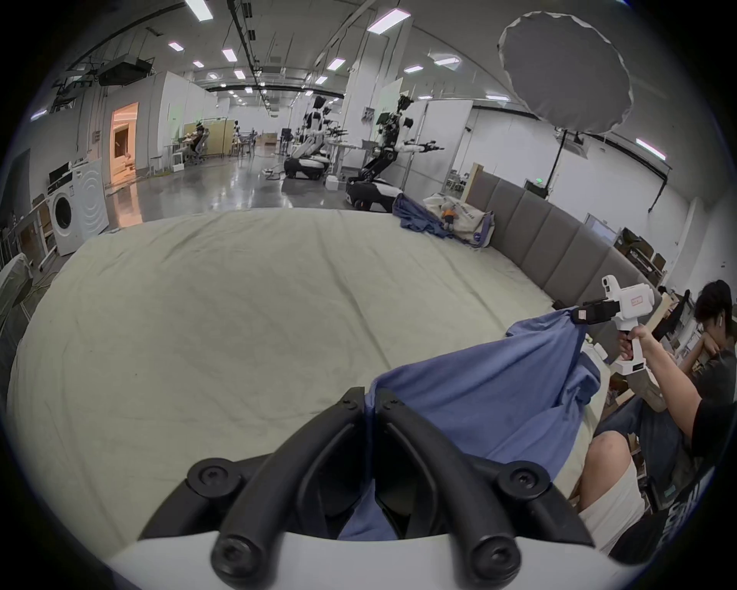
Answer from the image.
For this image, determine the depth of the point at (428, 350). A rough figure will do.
I'd estimate 0.4 meters.

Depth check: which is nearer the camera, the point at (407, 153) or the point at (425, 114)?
Pretty sure it's the point at (425, 114).

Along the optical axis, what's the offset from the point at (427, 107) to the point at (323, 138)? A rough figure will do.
The point at (323, 138) sits 0.8 meters further back.

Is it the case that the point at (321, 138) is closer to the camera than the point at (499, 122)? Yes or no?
yes

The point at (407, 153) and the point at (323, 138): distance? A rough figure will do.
Somewhere around 1.5 meters.

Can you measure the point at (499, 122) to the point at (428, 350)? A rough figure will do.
Estimated: 9.9 meters.

